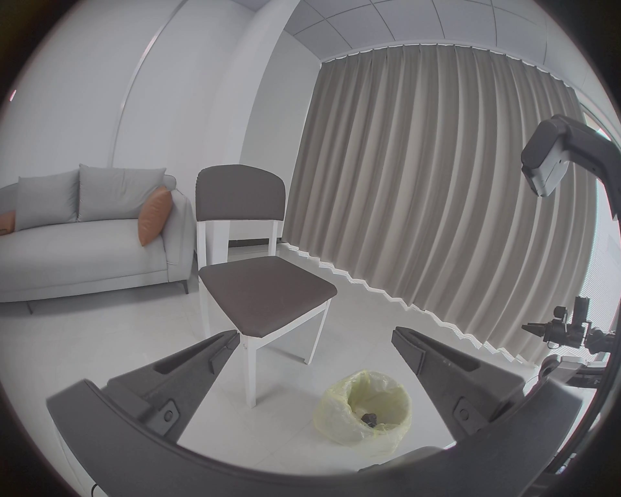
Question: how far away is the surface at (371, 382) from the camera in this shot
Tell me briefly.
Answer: Roughly 18.4 inches.

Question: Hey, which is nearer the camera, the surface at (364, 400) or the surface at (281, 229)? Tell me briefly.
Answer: Looks like the surface at (364, 400).

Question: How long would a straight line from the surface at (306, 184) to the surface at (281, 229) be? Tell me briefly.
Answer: Just about 29.1 inches.

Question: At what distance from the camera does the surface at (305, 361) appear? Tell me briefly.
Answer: 28.2 inches, roughly.

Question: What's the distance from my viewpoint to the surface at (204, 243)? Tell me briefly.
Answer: Maybe 21.8 inches.

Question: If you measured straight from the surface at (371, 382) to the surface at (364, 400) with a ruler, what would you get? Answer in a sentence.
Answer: It comes to 3.8 inches.

